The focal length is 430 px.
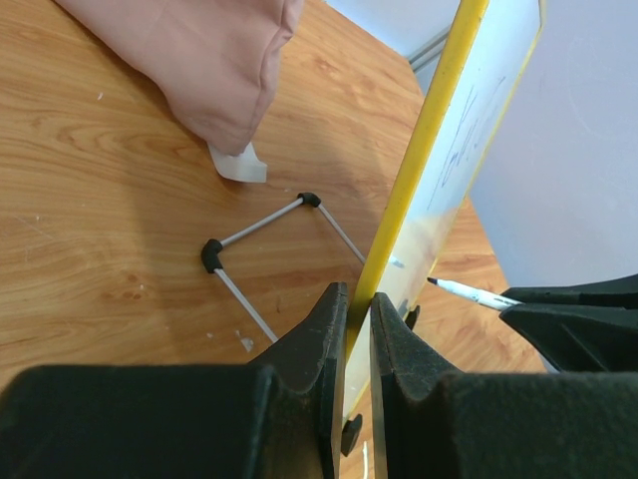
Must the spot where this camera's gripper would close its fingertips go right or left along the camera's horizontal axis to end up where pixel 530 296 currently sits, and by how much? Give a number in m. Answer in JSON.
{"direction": "right", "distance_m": 0.124}

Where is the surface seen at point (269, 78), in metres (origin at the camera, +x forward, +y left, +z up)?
(0.316, 0.035, 0.116)

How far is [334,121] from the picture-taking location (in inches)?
20.98

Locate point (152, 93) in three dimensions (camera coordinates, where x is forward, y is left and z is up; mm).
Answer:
(335, 124, 110)

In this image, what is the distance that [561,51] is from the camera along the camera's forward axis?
0.770 m

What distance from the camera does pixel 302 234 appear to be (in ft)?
1.292

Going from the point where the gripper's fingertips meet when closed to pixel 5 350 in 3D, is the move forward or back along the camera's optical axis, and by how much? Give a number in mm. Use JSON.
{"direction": "forward", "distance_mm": 57}

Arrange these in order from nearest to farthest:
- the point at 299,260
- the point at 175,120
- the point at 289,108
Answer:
the point at 175,120, the point at 299,260, the point at 289,108

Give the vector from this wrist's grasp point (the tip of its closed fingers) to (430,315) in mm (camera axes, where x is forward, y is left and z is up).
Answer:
(353, -119, -71)

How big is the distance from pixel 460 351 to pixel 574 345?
0.277 m

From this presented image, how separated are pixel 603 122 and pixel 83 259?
833mm

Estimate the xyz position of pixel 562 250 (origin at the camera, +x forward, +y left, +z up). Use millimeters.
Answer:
(768, -460, -21)

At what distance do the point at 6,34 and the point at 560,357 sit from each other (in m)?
0.396

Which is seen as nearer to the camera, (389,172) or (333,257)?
(333,257)

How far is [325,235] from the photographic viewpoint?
0.419 metres

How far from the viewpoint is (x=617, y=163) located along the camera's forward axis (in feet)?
2.343

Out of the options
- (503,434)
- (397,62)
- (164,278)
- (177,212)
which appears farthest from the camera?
(397,62)

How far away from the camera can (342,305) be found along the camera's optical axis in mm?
121

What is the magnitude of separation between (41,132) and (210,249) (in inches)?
4.61

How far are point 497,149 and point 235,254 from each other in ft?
2.279

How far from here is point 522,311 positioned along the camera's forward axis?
258 mm

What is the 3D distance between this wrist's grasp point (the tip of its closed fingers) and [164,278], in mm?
169

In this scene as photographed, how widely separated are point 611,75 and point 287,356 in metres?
0.886

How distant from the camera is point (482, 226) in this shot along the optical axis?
0.859m

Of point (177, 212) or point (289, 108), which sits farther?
point (289, 108)

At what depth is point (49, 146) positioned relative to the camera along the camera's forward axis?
0.859ft

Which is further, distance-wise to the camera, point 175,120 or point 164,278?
point 175,120
